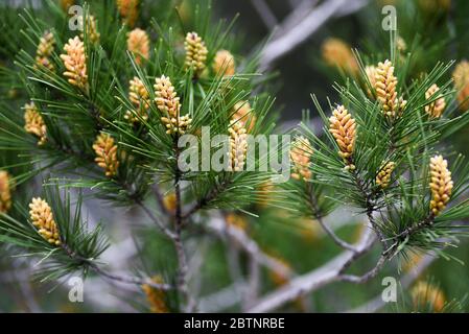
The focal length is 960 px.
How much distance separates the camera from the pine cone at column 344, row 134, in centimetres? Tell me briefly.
Somewhere near 63.4 centimeters.
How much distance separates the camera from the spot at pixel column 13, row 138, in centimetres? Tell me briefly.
Somewhere near 71.8 centimeters.
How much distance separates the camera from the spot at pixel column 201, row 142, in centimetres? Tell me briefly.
Somewhere near 64.1 centimeters.
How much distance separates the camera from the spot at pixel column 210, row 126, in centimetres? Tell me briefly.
Somewhere near 64.3 centimeters.
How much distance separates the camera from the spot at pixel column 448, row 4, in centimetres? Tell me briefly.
Somewhere near 89.4 centimeters.
